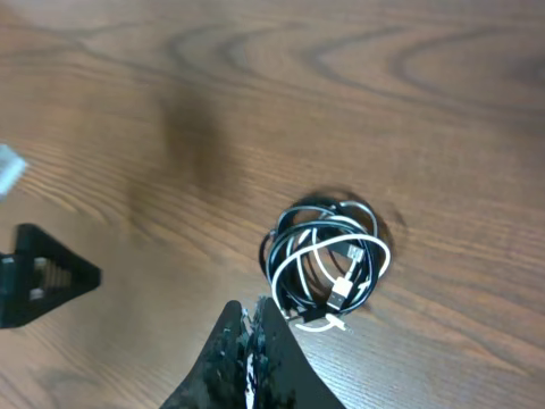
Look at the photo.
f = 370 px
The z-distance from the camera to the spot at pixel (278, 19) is 43.9 cm.
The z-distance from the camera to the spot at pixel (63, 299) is 24.8 cm.
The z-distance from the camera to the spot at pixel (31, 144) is 54.6 cm.
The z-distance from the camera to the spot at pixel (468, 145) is 34.5 cm.
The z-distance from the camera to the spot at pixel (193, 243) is 41.6 cm.
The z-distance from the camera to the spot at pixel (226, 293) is 39.1 cm.
